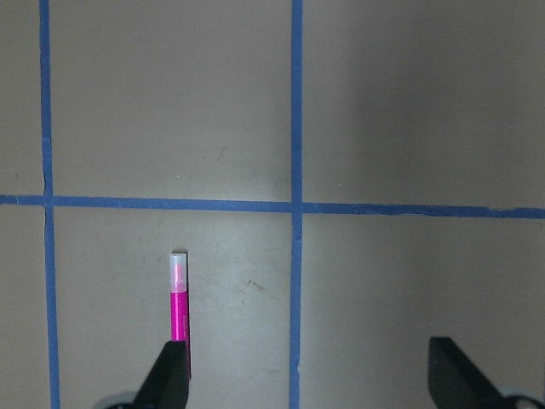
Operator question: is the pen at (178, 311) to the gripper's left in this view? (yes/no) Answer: Yes.
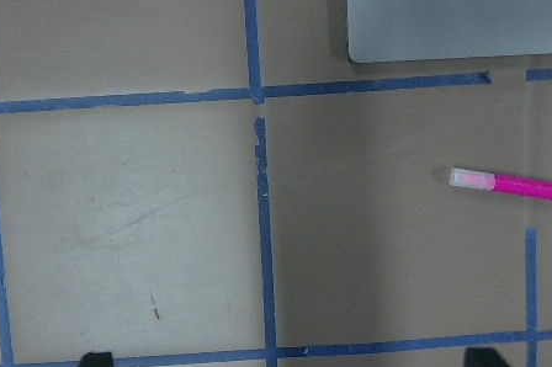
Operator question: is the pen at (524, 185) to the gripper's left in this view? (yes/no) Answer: No.
